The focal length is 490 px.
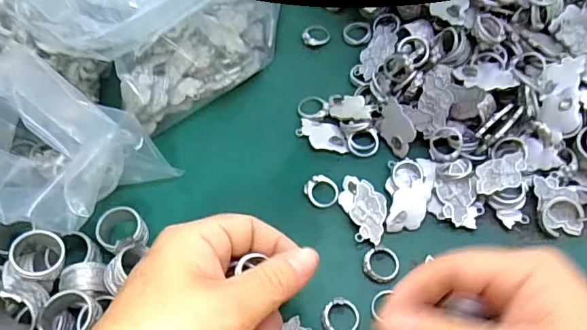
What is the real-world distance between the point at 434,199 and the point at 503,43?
120 millimetres

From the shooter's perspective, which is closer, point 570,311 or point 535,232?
point 570,311

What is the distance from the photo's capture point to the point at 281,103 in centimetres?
35.4

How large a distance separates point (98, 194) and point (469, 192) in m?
0.22

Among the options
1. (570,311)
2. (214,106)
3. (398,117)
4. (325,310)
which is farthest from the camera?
(214,106)

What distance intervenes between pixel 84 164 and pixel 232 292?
0.422ft

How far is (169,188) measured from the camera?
32.4 cm

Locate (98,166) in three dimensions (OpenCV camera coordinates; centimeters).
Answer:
(-11.1, 0.1, 27.9)

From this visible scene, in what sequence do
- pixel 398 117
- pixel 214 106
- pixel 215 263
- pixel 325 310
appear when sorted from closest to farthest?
pixel 215 263, pixel 325 310, pixel 398 117, pixel 214 106

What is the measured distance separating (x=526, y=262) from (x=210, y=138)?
22.0 centimetres

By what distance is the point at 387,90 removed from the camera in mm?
338

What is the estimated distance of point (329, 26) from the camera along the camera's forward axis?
15.20 inches

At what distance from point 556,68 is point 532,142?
5.4cm

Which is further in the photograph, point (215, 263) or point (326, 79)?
point (326, 79)

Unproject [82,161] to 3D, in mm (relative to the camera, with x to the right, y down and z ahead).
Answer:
(-119, -2, 274)

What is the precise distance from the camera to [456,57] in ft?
1.07

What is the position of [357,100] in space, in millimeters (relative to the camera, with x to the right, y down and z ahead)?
(45, -45, 341)

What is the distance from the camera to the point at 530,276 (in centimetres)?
19.3

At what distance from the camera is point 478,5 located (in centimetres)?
33.0

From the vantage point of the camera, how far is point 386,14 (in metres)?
0.38

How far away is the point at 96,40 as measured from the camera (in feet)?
0.83

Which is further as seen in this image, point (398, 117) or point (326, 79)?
point (326, 79)

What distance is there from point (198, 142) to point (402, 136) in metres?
0.14
